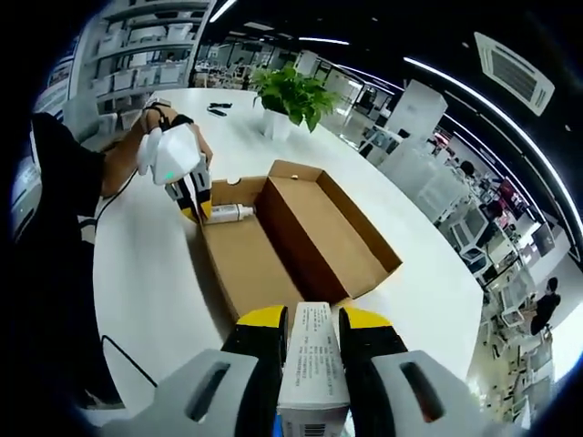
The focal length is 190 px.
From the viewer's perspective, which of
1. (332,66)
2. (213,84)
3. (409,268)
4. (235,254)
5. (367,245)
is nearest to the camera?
(235,254)

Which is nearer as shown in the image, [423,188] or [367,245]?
[367,245]

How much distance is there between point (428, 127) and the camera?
3.932m

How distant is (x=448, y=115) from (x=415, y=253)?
569.1 cm

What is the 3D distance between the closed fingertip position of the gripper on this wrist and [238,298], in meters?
0.215

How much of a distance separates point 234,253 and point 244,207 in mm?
111

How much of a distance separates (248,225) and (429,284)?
0.556 metres

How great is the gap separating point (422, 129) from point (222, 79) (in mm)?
5511

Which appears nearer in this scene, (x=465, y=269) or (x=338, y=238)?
(x=338, y=238)

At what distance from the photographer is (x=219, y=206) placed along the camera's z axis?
14.68 inches

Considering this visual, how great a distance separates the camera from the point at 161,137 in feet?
0.569

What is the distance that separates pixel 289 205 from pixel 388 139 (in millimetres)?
4064

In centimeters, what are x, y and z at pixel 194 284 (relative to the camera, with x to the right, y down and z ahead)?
(-18.8, 10.4, 27.5)

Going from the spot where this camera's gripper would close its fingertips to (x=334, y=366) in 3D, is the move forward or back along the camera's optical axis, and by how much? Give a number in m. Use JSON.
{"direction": "back", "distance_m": 0.060}

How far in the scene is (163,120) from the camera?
0.584ft

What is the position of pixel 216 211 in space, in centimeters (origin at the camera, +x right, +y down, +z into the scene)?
(-18.1, -2.3, 36.1)

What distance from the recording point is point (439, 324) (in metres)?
0.393

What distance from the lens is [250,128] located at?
787 millimetres

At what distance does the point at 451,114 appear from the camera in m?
3.491

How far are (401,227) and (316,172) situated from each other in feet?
1.306

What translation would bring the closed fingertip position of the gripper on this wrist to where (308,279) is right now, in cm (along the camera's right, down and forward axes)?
(-0.6, 4.7, 21.4)

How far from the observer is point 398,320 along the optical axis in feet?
1.202

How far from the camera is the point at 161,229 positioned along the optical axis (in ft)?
1.017

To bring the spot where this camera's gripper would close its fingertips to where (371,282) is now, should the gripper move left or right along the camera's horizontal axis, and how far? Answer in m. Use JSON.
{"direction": "right", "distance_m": 0.105}

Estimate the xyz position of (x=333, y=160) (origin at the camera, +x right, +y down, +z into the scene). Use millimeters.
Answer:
(129, -283, 833)

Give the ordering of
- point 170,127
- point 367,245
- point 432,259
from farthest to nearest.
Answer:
point 432,259 → point 367,245 → point 170,127

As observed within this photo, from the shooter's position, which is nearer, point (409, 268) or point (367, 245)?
point (367, 245)
